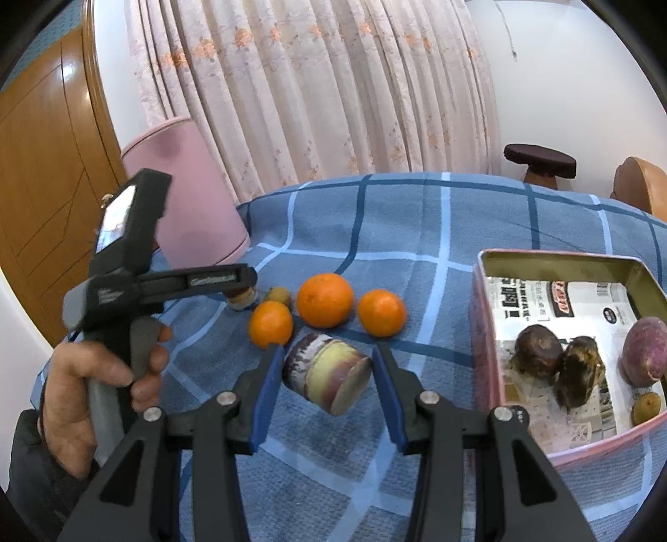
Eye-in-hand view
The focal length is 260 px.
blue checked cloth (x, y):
417,217
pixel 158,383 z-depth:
14.8 centimetres
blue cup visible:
No
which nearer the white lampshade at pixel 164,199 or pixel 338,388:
Not found
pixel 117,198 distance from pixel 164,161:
14.0 centimetres
